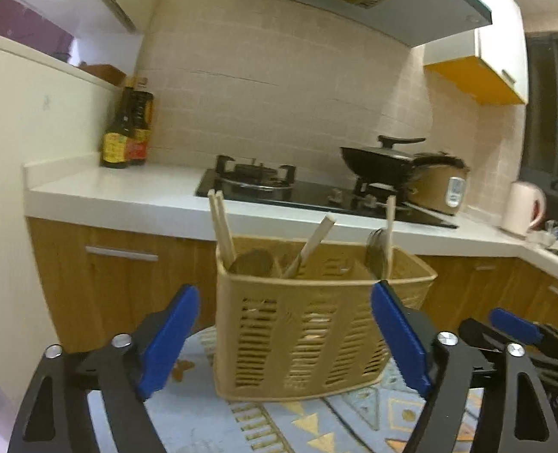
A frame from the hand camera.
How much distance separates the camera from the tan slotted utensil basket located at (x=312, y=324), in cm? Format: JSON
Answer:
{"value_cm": 18.8}
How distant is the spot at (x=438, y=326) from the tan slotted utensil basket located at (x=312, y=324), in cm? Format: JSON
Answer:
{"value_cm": 76.2}
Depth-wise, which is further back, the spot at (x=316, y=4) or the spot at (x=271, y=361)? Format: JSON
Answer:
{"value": "spot at (x=316, y=4)"}
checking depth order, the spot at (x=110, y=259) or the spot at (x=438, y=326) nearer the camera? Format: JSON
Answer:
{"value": "spot at (x=110, y=259)"}
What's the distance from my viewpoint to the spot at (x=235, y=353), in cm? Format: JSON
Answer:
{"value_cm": 19.1}
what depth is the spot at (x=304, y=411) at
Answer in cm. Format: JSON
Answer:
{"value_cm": 21.2}
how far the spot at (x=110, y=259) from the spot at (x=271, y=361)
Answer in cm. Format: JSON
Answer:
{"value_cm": 36.6}
